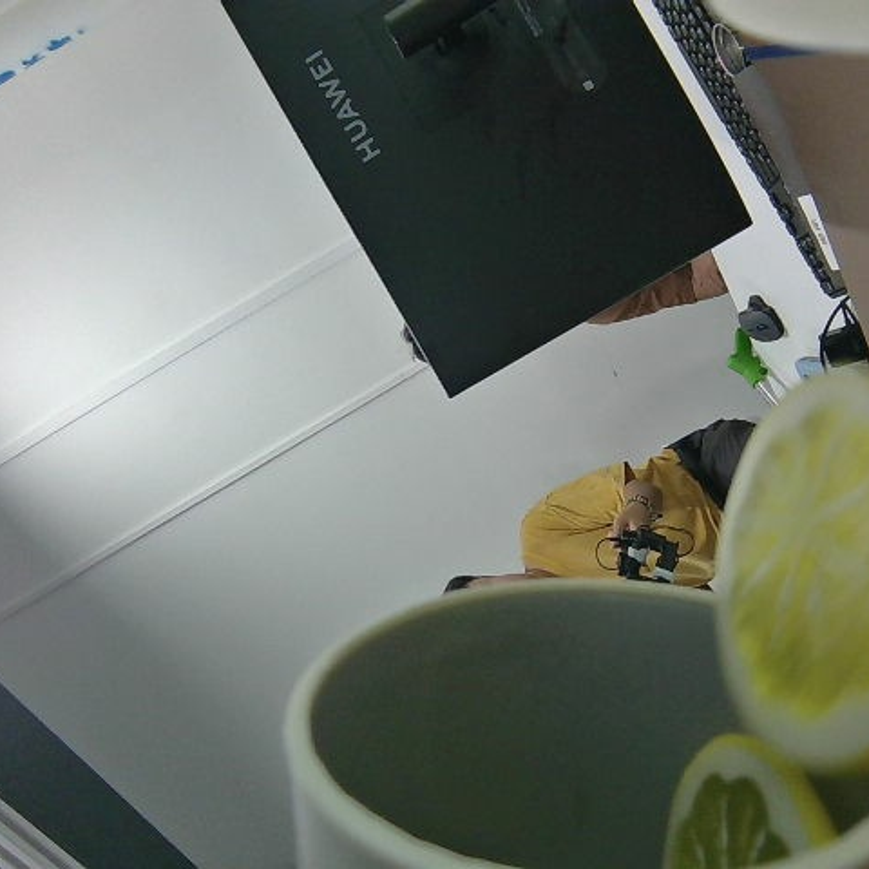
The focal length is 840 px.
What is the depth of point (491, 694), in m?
0.158
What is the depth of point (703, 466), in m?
2.034
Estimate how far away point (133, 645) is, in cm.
284.4
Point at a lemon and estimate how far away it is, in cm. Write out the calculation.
Pixel: (846, 563)
Endpoints: (849, 368), (849, 770)
Size in pixels = 770 - 368 = 402 px
Actual size ≈ 6.2 cm
Distance from the camera = focal length * actual size / size in pixels = 840 * 6.2 / 402 = 13.0 cm
